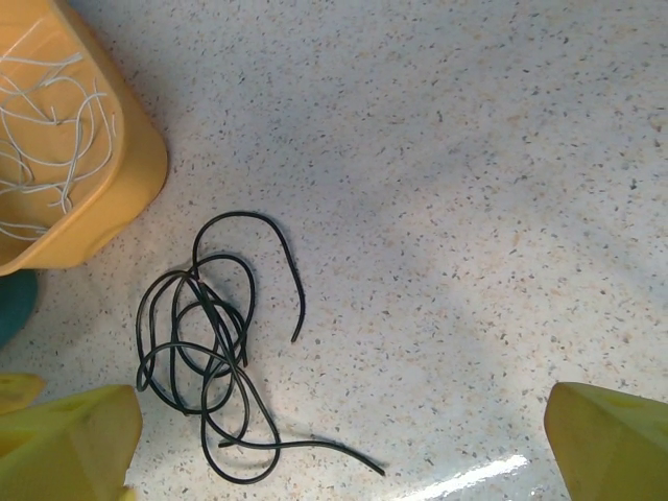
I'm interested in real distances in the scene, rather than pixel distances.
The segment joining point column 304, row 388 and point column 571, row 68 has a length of 10 inches.
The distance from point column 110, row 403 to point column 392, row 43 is 11 inches.
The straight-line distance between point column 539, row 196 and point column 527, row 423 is 5 inches.
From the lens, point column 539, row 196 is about 10 inches away.
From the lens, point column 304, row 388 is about 11 inches away.
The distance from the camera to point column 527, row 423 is 9 inches.
